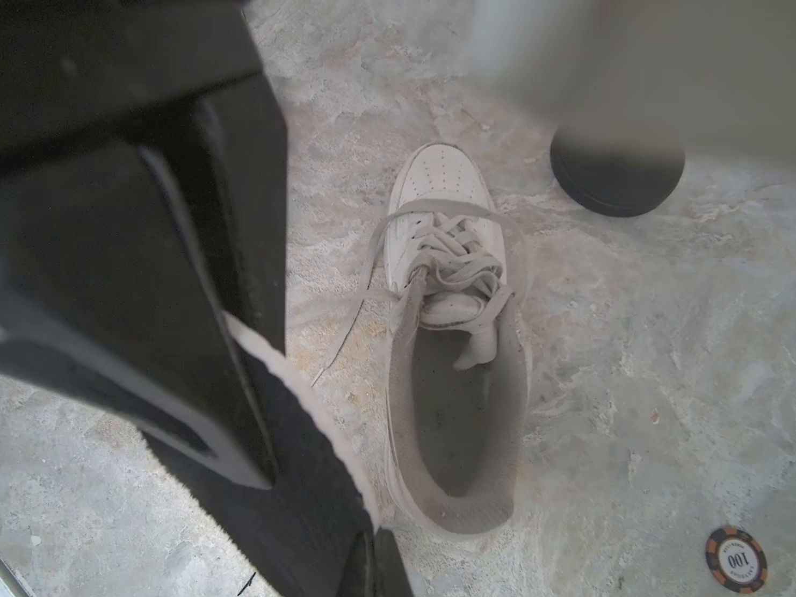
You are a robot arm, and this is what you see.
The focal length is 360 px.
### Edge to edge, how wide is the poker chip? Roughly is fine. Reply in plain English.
Probably around 4 cm.

